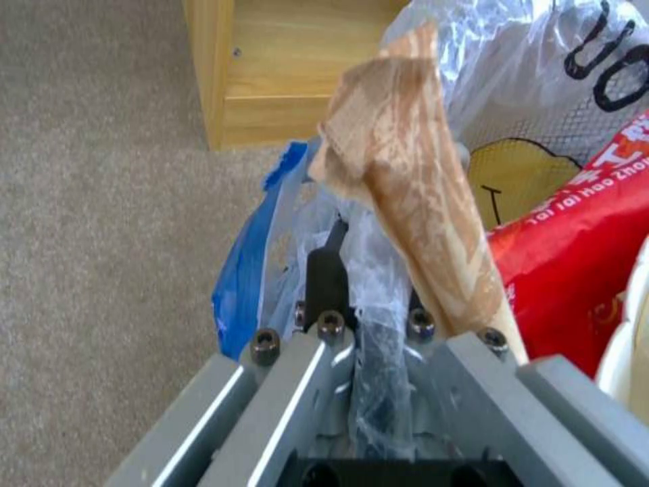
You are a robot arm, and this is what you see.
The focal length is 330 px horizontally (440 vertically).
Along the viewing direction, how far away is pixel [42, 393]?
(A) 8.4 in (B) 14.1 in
B
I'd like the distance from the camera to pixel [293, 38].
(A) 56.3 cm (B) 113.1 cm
A
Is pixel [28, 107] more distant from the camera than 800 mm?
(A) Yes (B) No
B
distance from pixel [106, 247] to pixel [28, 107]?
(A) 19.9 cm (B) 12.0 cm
A
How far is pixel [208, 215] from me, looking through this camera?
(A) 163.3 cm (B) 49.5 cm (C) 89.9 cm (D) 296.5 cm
B
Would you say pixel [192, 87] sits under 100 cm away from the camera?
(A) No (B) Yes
B
